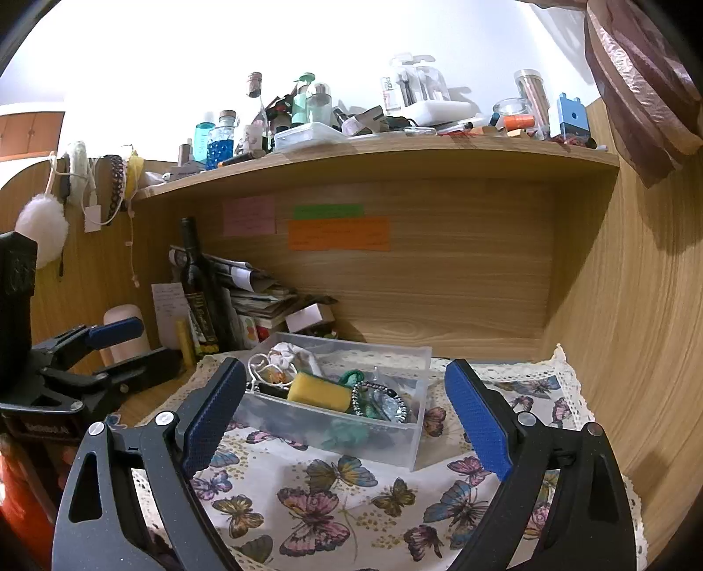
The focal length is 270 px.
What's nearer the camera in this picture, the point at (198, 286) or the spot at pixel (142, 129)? the point at (198, 286)
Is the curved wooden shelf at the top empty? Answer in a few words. No, it's full of items.
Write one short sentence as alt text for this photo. Robot gripper jaws reach toward a clear bin of small items on a butterfly-patterned cloth beneath a cluttered wooden shelf.
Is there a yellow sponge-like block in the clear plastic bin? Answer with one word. Yes
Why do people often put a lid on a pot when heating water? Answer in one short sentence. A lid keeps heat in, so the water boils faster.
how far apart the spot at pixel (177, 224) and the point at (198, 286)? 22 centimeters
